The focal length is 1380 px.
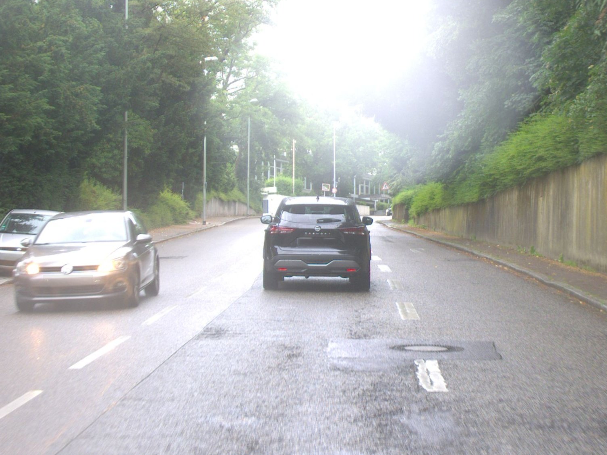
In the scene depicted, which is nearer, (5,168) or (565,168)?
(565,168)

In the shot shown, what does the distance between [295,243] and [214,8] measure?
128ft

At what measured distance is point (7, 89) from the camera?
30.9 meters

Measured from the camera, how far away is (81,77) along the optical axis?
4214cm

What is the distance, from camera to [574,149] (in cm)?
3078

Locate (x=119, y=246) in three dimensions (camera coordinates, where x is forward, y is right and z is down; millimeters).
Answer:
(20238, -2703, 272)

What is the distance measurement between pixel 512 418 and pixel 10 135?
24.6 metres

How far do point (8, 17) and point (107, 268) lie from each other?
1294 centimetres

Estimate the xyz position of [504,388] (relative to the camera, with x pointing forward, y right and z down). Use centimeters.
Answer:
(1143, 167, 132)

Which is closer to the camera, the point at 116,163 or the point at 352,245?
the point at 352,245

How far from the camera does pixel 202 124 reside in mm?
69884

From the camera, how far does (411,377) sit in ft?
39.7

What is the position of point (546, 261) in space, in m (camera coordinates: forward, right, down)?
(31.77, 5.61, 0.79)

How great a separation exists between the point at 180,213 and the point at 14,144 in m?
44.6

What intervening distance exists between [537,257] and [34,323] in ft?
61.4

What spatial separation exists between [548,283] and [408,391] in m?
15.2

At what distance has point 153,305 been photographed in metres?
20.1

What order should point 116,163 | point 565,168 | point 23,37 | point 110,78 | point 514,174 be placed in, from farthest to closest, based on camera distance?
1. point 116,163
2. point 110,78
3. point 514,174
4. point 23,37
5. point 565,168

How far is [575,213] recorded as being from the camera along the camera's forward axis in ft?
106

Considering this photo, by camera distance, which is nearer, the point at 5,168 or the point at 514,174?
the point at 5,168

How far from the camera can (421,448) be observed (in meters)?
8.60

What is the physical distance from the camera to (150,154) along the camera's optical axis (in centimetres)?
6256

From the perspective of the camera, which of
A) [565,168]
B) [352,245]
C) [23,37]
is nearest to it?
[352,245]
